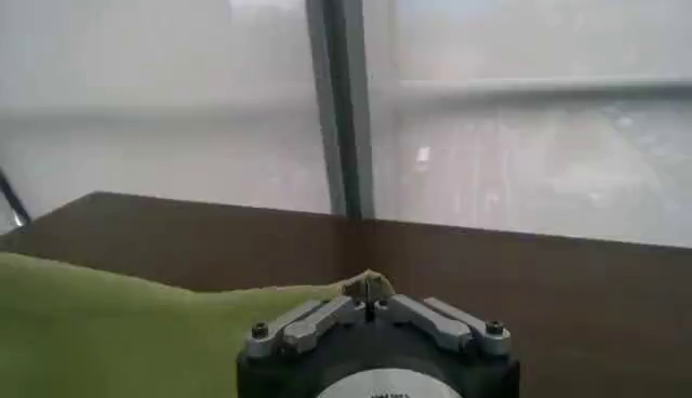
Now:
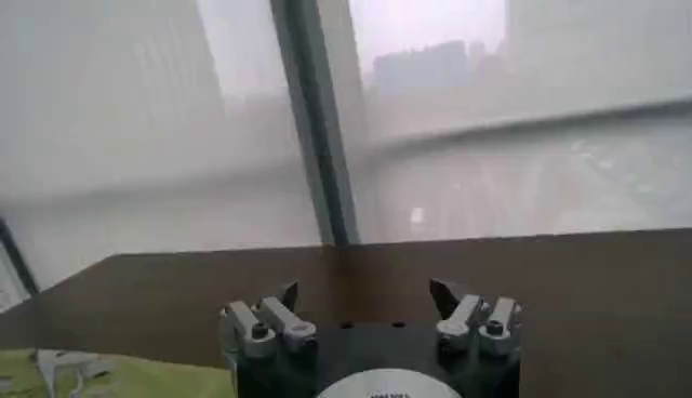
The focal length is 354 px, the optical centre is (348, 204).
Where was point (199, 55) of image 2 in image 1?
out of view
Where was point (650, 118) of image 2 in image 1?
out of view
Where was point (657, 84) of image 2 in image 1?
out of view
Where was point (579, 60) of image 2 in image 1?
out of view
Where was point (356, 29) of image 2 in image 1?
out of view
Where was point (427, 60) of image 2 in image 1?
out of view
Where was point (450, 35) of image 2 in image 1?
out of view
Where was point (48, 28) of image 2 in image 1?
out of view
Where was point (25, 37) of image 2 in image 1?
out of view
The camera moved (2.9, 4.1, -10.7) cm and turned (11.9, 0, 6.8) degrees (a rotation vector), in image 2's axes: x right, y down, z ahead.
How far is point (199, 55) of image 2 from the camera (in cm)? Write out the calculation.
Match in image 1: out of view, so can't triangulate
Depth by eye ≈ 78.0 cm
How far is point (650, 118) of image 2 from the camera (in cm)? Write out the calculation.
Match in image 1: out of view, so can't triangulate
Depth by eye ≈ 60.0 cm
